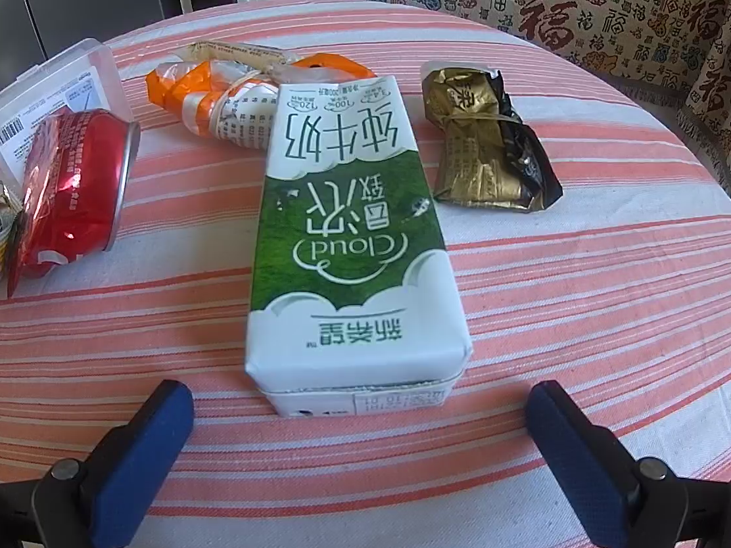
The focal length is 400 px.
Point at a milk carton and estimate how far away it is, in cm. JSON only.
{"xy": [356, 230], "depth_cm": 9.5}
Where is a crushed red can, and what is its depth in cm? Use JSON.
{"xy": [77, 188], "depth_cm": 10.6}
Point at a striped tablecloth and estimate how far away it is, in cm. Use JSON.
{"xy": [629, 283], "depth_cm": 13.1}
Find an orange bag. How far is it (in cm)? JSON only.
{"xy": [208, 92], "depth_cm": 15.8}
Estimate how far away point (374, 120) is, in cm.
12.3
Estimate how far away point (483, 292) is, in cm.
13.0
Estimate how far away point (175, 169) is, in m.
0.169
